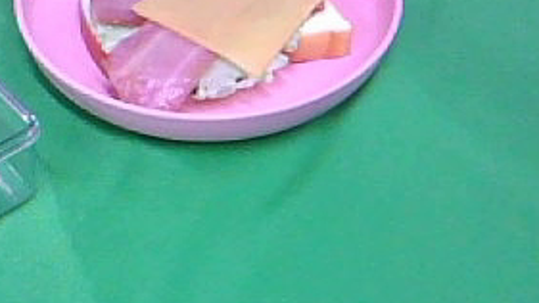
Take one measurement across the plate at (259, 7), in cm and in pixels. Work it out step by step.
Real span ~ 20.7 cm
Edges: (16, 7), (401, 7)
Span in pixels = 401 - 16 = 385 px
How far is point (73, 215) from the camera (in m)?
0.457
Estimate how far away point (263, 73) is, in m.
0.491
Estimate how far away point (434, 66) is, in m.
0.519
